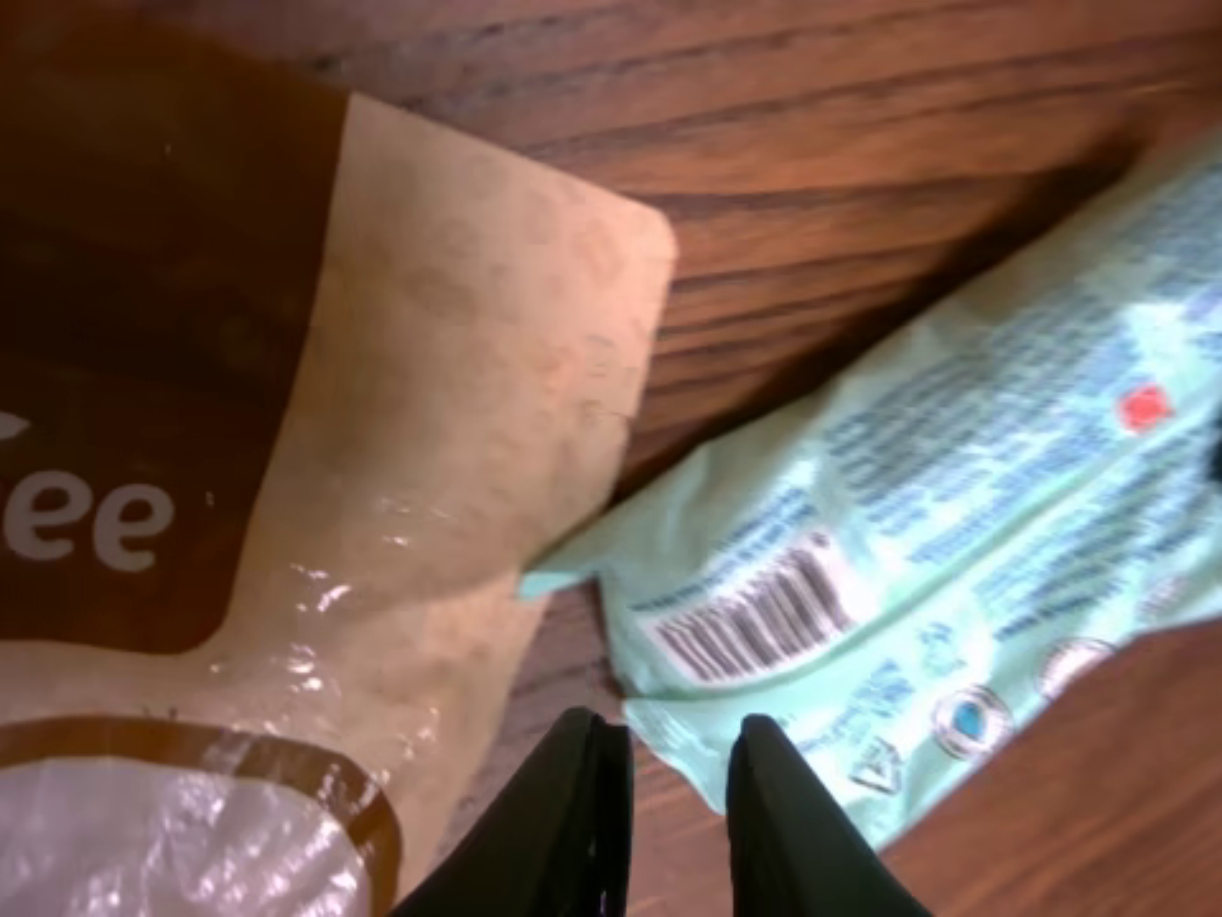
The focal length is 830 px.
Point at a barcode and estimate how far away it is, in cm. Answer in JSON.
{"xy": [772, 625], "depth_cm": 11.1}
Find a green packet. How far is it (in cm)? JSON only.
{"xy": [907, 551], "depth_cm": 10.8}
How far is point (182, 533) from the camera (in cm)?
9.0
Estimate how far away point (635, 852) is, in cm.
14.8
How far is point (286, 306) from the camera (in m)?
0.090
